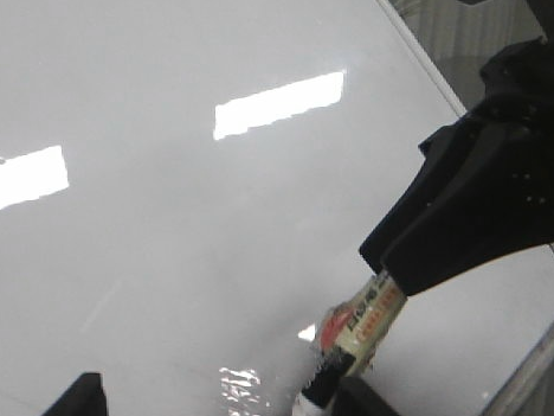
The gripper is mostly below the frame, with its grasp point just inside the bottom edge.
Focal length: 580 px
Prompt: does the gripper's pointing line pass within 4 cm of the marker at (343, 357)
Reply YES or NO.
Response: NO

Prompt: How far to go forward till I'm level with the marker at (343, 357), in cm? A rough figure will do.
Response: 13 cm

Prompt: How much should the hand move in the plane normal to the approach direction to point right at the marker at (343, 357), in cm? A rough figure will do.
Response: 6 cm to the right and 6 cm down

